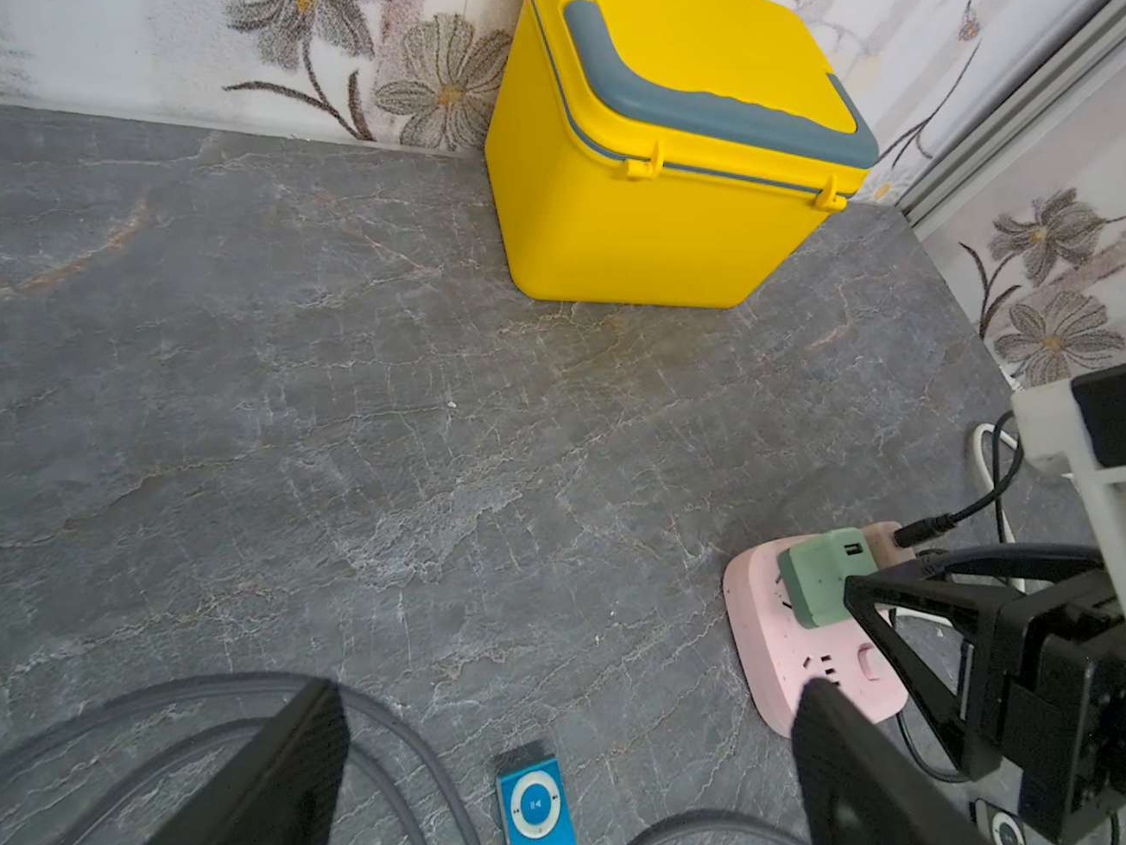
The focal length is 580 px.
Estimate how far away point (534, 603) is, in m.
0.305
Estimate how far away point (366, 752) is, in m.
0.246
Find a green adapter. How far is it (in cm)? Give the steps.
Location: (834, 555)
Endpoints: (787, 592), (874, 563)
Size in the image = √((874 − 787)² + (592 − 563)²) = 92 px
Actual size ≈ 4.7 cm
Distance from the camera = focal length × actual size ÷ size in the image = 580 × 4.7 ÷ 92 = 29.6 cm
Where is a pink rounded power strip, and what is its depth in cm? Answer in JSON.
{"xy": [787, 652], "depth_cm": 31.6}
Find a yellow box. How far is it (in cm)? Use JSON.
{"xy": [673, 159], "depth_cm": 30.9}
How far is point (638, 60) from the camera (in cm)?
29.7
